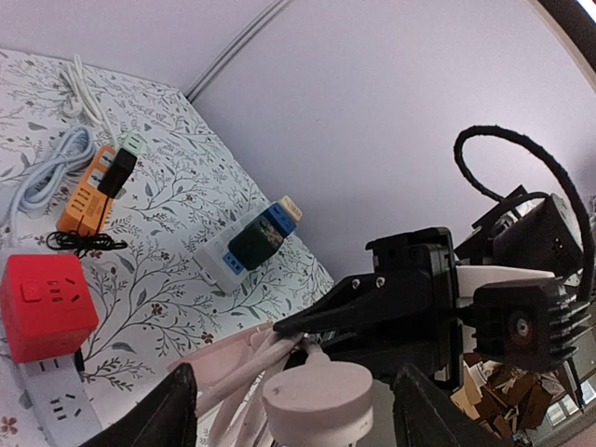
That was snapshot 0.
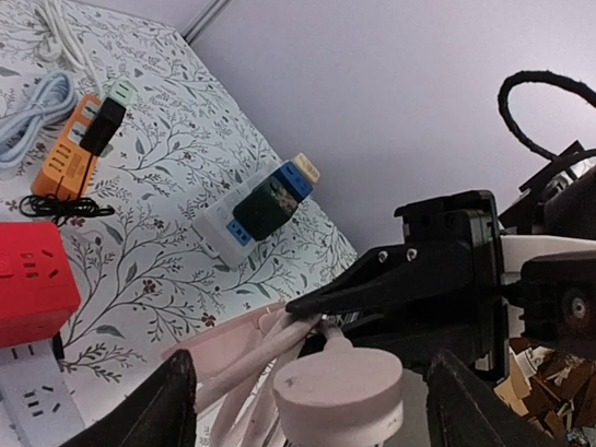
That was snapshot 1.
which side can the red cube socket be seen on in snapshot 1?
left

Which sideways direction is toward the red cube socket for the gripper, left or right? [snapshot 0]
left

